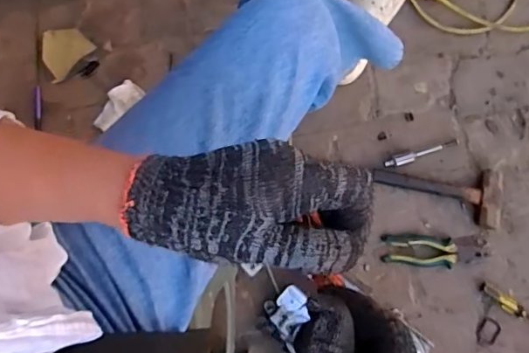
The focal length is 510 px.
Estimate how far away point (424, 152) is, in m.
0.933
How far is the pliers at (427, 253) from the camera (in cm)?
90.1
